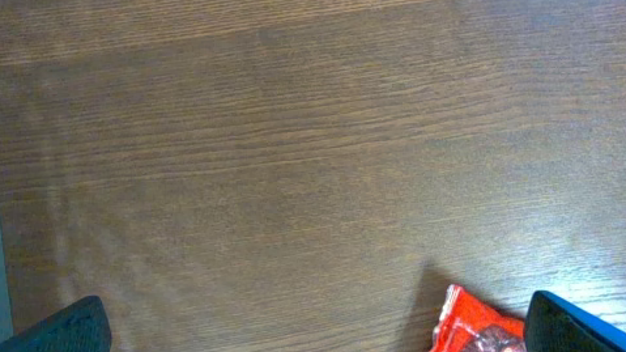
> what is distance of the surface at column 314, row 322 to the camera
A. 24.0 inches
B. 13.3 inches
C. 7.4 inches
B
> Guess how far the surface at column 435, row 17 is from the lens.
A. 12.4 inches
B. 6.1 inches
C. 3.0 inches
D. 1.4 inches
A
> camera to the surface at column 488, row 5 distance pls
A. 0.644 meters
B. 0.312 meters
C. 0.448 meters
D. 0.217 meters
B
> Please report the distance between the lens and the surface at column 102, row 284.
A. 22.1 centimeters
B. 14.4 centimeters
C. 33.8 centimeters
C
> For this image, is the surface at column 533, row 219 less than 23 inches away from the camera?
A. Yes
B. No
A
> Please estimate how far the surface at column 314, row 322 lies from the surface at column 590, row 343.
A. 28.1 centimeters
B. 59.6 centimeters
A
